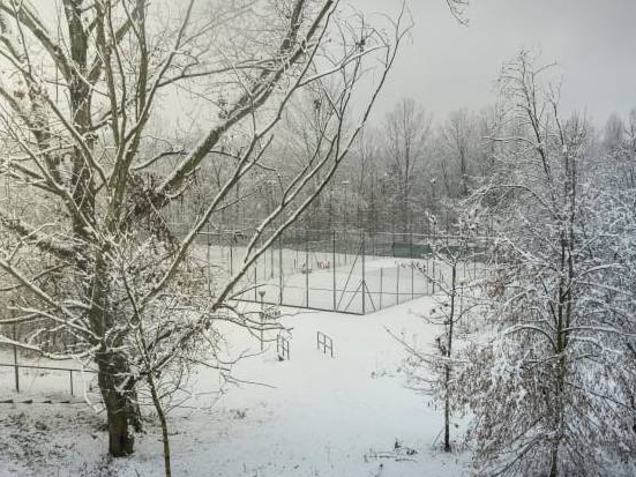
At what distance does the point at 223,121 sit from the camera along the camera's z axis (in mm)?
8311

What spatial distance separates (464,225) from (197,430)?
7067 mm

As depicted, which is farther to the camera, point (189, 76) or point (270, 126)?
point (189, 76)

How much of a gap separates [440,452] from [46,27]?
1036 cm

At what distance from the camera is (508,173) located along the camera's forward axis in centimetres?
1216

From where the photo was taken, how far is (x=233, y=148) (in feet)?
32.9

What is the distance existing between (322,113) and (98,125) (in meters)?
3.89

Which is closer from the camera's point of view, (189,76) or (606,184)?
(189,76)

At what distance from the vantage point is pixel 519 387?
7.59 m

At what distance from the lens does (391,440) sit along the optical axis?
37.5 feet

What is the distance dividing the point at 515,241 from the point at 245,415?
759cm

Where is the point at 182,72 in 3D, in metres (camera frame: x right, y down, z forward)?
(-2.01, -2.48, 8.00)

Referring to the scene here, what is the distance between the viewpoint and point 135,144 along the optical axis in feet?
18.1

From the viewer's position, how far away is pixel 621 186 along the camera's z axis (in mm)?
17281

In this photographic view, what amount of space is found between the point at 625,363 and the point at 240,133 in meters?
7.10

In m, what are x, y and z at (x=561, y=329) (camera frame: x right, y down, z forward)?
(3.67, 1.37, 7.81)

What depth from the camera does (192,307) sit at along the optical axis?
6.35 metres

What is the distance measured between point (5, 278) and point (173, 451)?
215 inches

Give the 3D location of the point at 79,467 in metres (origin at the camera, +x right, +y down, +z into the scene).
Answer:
(-3.69, 3.54, 8.38)

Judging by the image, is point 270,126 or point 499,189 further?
point 499,189

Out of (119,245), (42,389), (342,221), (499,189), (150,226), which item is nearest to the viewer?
(119,245)

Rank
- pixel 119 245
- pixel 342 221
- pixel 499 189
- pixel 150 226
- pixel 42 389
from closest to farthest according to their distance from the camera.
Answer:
pixel 119 245, pixel 150 226, pixel 499 189, pixel 42 389, pixel 342 221

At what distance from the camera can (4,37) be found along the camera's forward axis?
7.43 m
